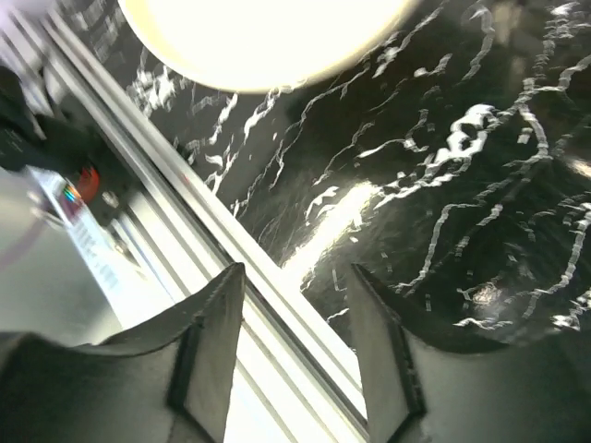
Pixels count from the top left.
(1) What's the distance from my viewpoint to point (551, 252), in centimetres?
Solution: 23.4 centimetres or so.
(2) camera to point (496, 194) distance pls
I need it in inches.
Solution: 9.9 inches, roughly.
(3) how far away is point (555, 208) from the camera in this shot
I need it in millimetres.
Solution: About 237 millimetres.
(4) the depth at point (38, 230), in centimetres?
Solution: About 45.9 centimetres.
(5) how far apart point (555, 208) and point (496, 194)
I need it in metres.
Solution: It's about 0.036 metres.
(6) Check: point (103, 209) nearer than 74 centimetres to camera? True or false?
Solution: true
